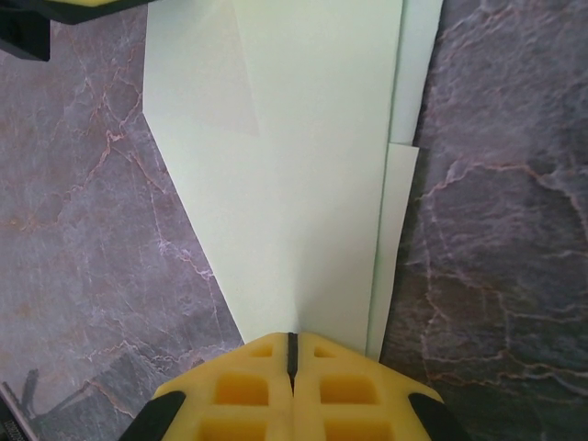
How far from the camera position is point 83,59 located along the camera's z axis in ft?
0.501

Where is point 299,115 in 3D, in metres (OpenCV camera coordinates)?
(0.001, -0.023, 0.082)

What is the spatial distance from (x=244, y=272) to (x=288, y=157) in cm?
3.7

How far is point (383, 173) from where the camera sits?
7.3cm

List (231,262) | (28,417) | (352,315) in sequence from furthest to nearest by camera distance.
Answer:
(28,417) > (231,262) > (352,315)

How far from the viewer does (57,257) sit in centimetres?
20.4

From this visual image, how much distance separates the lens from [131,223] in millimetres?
144

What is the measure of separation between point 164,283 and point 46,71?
133 mm

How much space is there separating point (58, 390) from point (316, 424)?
10.16 inches

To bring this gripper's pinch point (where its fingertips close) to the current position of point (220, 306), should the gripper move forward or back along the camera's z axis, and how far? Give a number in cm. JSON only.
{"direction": "forward", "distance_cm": 2.1}

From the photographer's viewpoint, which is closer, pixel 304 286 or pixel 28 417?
pixel 304 286

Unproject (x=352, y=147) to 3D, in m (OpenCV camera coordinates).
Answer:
(0.011, -0.015, 0.075)

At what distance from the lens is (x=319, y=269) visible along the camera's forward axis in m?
0.085

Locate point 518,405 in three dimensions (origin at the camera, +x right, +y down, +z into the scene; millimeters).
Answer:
(40, 34, 64)

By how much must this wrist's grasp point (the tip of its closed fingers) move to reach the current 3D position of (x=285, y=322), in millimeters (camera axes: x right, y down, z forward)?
(-4, -7, 2)

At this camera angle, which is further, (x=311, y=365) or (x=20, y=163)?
(x=20, y=163)

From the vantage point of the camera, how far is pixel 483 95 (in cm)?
6.1

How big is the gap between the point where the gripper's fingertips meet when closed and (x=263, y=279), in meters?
0.021

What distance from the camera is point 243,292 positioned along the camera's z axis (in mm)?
105

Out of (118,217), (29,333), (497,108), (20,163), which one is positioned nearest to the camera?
(497,108)

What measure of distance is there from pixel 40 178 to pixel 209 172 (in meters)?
0.155

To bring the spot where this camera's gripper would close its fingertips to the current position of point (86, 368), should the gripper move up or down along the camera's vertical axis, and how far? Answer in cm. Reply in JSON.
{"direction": "down", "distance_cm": 4.9}

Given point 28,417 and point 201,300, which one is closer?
point 201,300

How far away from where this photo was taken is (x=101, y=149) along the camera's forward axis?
0.152 m

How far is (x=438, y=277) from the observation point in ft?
0.229

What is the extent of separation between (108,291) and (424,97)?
6.28 inches

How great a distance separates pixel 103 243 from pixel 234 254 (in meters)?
0.091
